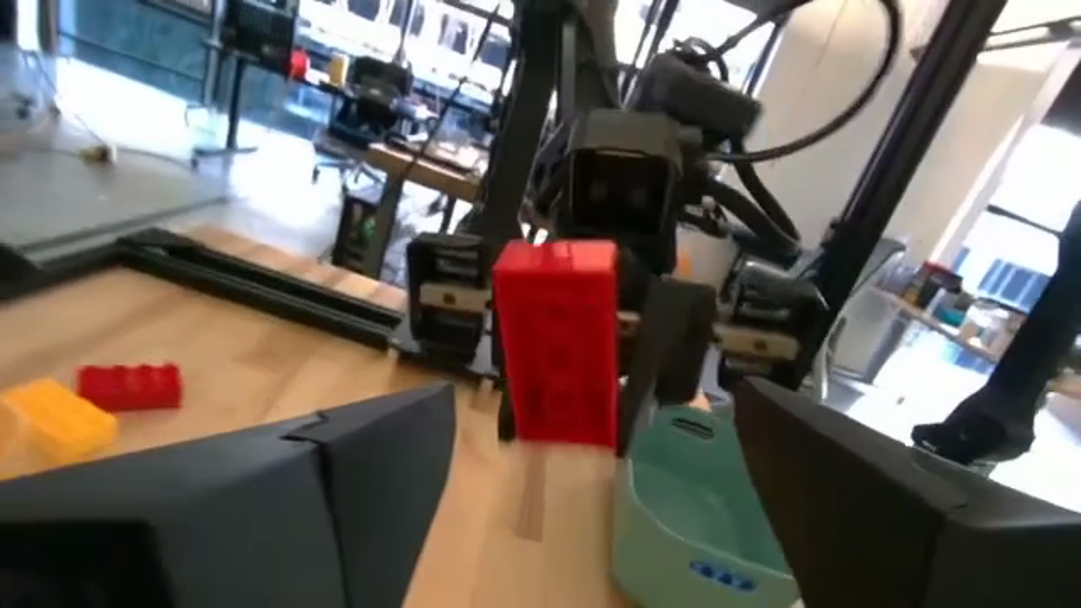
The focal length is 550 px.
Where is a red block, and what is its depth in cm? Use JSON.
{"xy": [553, 277], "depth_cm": 14.7}
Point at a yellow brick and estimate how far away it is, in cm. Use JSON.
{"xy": [73, 429], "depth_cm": 34.6}
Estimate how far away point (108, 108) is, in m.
3.67
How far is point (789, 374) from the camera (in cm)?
24.8
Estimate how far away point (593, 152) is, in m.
0.22
